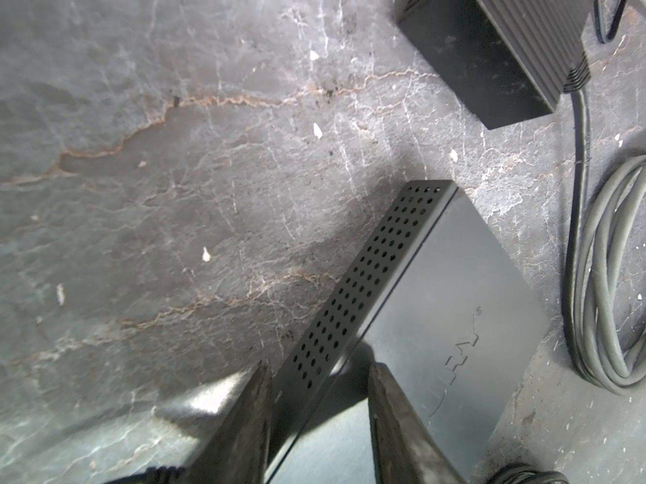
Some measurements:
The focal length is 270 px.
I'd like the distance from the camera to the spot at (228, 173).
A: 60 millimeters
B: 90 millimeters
B
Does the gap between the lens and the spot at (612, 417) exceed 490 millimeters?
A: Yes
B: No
B
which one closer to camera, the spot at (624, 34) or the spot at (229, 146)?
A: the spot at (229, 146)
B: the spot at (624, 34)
A
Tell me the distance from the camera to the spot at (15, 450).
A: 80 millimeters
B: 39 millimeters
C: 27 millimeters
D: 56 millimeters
A
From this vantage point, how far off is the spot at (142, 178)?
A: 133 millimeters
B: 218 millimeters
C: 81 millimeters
C
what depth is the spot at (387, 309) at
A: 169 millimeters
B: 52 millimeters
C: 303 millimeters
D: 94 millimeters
D
